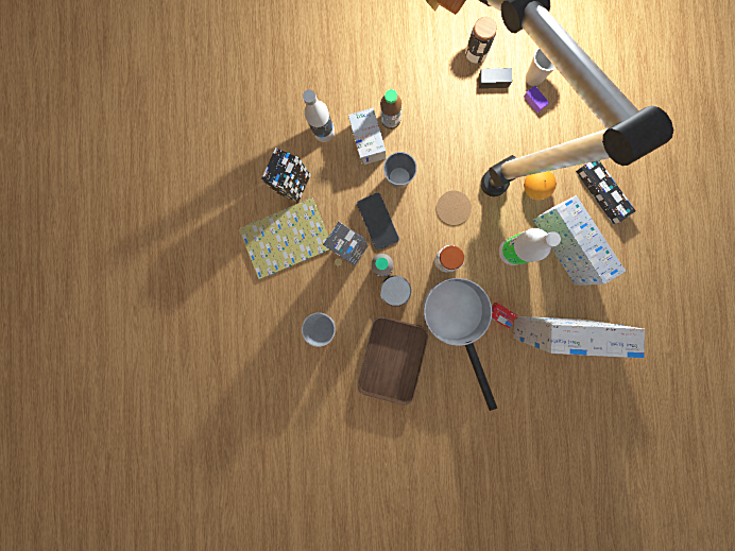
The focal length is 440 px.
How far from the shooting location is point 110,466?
1.24 metres

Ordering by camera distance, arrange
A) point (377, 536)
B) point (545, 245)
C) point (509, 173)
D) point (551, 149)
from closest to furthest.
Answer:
point (551, 149), point (545, 245), point (509, 173), point (377, 536)

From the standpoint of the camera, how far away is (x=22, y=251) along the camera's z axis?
127.5 centimetres

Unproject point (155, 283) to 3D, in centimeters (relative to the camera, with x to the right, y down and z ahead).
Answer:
(-59.7, 2.4, 125.2)

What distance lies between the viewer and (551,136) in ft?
3.95

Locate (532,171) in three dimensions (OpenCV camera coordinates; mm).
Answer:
(339, -214, 896)

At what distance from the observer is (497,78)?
1.18 metres

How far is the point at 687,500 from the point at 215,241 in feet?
4.75

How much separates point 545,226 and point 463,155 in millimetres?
295

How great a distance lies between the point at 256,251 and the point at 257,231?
5.3cm

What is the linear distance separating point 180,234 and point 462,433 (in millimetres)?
959

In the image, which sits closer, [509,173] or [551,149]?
[551,149]

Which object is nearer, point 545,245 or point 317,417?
point 545,245

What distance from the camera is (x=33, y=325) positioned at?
1.27 metres

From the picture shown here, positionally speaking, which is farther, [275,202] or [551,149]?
[275,202]

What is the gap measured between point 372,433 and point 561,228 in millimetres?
727

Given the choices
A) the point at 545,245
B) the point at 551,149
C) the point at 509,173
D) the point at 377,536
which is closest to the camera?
the point at 551,149

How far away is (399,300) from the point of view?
1179mm

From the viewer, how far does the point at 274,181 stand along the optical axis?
1.07 m

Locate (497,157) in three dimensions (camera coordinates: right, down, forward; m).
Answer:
(0.361, -0.327, 1.211)

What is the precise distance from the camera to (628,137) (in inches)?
22.12

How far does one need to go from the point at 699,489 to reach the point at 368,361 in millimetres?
933

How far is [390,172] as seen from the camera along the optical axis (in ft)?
3.98
